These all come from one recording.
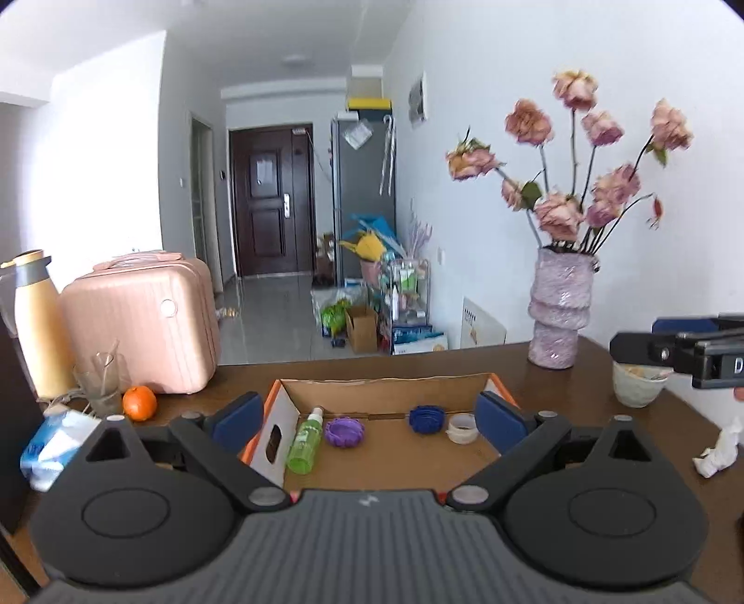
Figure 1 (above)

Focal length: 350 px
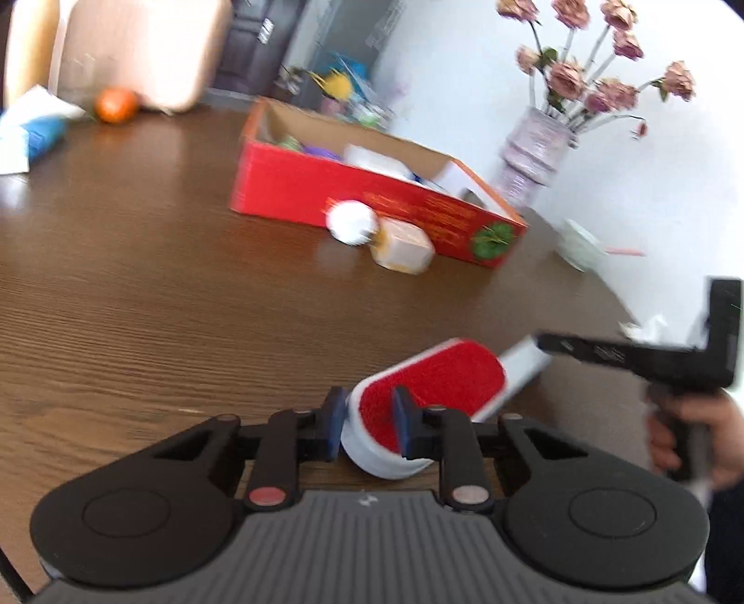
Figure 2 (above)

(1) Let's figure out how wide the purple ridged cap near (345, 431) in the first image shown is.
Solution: 5.8 centimeters
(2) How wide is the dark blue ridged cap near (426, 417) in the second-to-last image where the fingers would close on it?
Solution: 5.5 centimeters
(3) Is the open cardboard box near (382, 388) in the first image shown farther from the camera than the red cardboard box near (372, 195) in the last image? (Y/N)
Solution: Y
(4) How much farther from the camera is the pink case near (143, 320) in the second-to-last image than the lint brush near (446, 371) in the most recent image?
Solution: 30.2 centimeters
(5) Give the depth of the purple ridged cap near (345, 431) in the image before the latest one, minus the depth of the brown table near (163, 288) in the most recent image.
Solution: 26.1 centimeters
